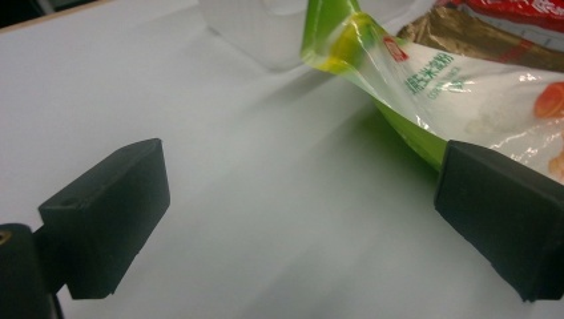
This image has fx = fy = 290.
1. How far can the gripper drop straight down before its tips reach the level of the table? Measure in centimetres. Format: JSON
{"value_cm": 5.4}
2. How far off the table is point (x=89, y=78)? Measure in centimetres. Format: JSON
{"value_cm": 0.0}
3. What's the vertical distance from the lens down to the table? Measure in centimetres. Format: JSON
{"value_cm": 14.4}
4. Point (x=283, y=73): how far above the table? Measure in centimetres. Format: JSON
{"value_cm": 0.0}
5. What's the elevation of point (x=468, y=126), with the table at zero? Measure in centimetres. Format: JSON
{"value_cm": 2.6}
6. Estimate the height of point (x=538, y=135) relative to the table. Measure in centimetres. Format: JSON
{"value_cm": 3.0}
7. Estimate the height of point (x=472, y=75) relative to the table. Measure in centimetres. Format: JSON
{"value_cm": 3.8}
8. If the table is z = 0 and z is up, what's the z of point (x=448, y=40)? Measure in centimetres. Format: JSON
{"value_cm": 3.2}
